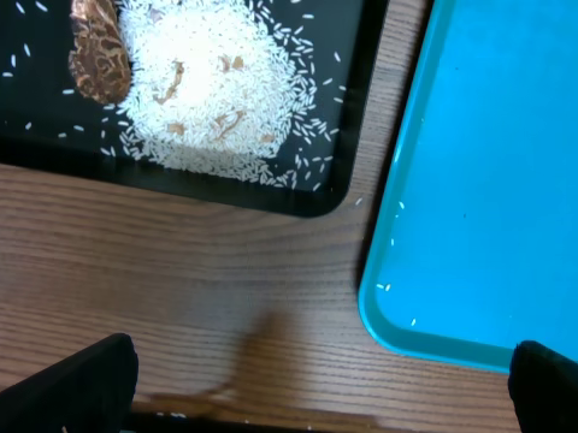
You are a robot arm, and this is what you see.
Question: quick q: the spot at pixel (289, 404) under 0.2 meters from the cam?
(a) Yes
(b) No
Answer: b

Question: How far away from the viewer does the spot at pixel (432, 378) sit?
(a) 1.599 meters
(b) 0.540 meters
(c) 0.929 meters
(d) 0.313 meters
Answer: d

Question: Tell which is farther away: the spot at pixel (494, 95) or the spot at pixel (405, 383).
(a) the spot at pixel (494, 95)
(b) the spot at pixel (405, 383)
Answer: b

